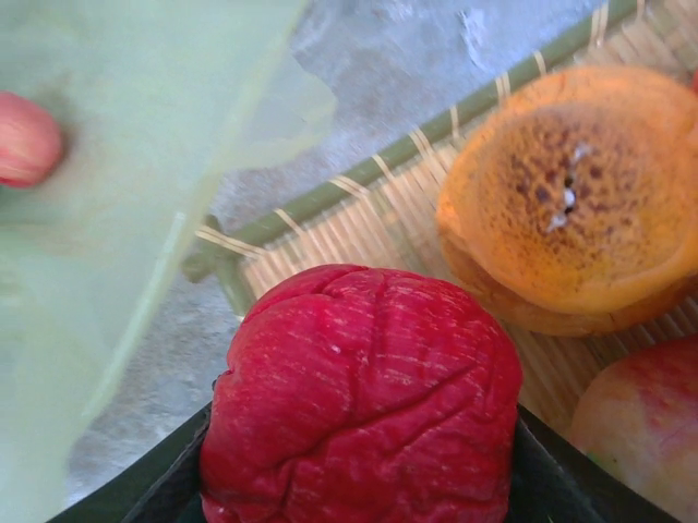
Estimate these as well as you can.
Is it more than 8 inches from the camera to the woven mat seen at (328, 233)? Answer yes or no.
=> no
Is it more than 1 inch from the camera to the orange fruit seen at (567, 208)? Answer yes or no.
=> yes
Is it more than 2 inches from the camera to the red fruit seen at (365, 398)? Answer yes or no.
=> yes
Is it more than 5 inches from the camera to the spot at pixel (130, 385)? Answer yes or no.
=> yes
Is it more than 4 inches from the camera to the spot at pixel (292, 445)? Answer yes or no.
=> no
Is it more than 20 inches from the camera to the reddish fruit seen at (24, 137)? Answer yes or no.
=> no
